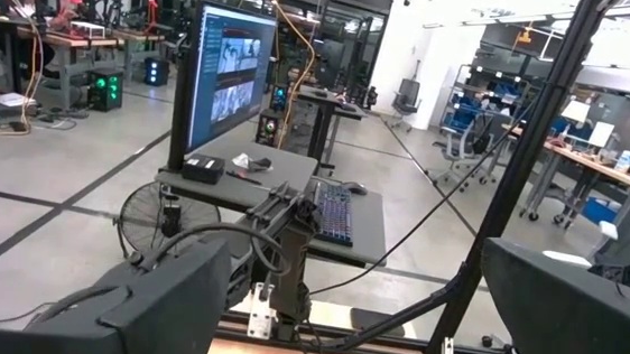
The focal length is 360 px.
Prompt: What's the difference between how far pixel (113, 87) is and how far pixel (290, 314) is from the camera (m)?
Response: 3.9 meters.

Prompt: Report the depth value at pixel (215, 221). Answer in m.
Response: 2.2 meters.

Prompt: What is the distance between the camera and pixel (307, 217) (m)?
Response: 0.6 meters.

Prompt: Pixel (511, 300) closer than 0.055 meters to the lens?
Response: No.

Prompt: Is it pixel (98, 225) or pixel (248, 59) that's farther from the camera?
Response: Pixel (98, 225).

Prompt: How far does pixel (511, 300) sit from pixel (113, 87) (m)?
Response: 5.4 meters.

